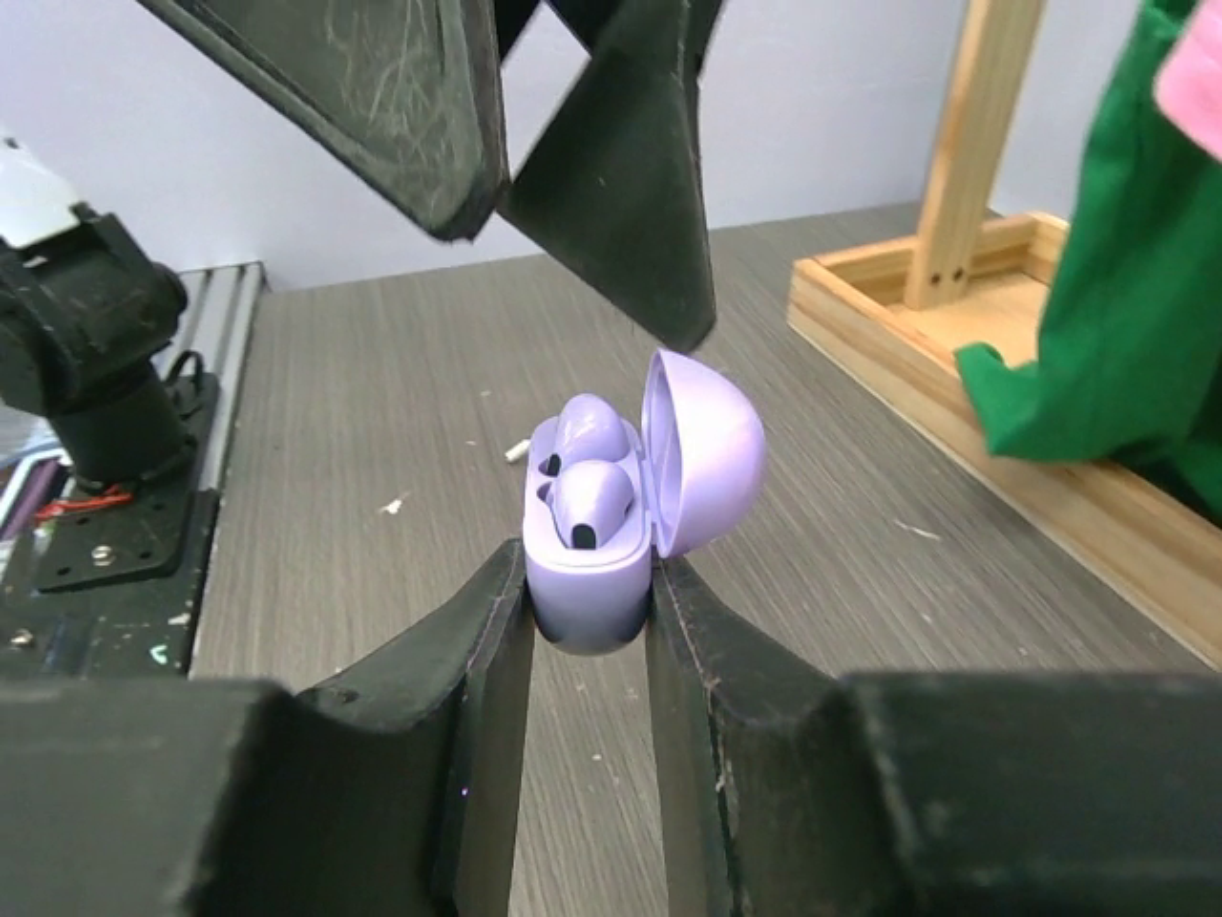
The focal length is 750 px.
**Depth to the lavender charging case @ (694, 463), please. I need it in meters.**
0.111 m.

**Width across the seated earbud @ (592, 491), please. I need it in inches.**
0.5 in.

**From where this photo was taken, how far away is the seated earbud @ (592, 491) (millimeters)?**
115 mm.

